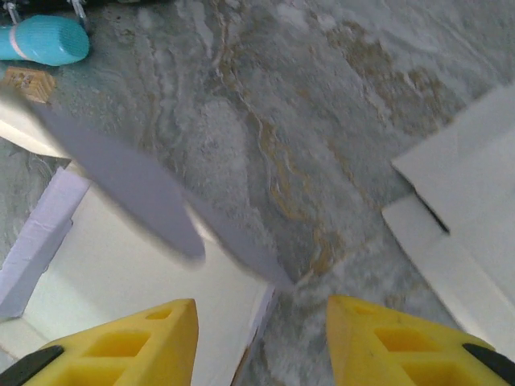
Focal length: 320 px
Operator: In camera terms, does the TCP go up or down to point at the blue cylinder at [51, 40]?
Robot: up
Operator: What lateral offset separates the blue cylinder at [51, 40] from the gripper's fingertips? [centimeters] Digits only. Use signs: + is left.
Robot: 19.4
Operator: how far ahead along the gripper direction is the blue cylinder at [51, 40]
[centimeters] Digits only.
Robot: 25.6
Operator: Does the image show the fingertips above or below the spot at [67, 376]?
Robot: above
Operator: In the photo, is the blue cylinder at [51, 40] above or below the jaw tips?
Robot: above
